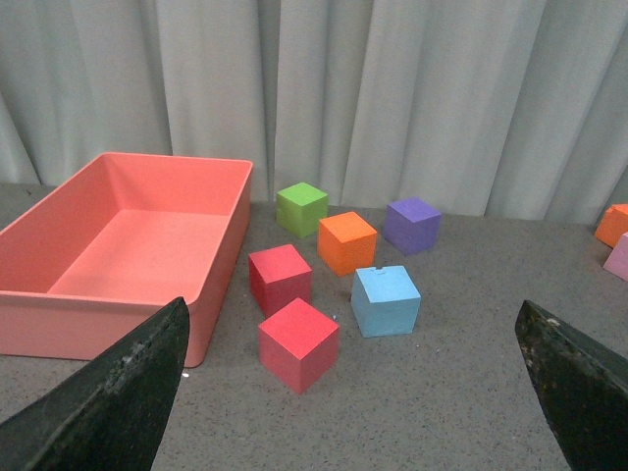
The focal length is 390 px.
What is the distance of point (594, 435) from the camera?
0.248ft

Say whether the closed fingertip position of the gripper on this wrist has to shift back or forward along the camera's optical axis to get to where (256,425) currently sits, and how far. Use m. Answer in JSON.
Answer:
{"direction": "forward", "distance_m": 0.266}

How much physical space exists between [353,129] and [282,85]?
0.133 m

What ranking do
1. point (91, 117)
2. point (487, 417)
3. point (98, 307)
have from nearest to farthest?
1. point (98, 307)
2. point (487, 417)
3. point (91, 117)

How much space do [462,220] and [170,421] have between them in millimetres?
573

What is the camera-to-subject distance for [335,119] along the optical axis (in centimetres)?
66.0

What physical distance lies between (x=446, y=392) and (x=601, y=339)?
233mm

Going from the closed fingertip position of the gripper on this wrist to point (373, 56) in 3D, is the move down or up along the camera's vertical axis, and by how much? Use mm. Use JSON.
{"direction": "up", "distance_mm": 289}

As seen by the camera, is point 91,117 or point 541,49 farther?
point 91,117

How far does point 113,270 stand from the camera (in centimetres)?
54.7

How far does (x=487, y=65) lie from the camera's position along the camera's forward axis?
0.578m

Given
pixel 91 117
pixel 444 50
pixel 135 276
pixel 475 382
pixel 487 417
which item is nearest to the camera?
pixel 487 417

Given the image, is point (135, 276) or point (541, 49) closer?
point (135, 276)

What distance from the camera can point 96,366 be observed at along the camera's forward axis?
7.2 centimetres

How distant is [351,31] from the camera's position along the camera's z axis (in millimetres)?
588

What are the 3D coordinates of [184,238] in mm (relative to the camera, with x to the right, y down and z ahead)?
(-203, -4, 619)

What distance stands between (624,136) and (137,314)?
768 millimetres

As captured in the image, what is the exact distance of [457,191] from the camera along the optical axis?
27.43 inches

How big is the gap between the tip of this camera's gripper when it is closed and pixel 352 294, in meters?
0.400

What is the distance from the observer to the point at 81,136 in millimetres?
715

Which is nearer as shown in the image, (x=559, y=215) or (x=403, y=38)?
(x=403, y=38)

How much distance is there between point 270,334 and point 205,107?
0.430 meters

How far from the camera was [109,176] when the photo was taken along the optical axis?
642mm

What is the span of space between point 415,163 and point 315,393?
0.446 metres

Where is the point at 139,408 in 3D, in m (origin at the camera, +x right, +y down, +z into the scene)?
(-0.034, 0.033, 0.076)

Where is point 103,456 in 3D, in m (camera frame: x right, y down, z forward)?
(-0.036, 0.037, 0.066)

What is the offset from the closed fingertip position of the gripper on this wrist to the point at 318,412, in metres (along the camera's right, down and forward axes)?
(-0.005, 0.149, 0.280)
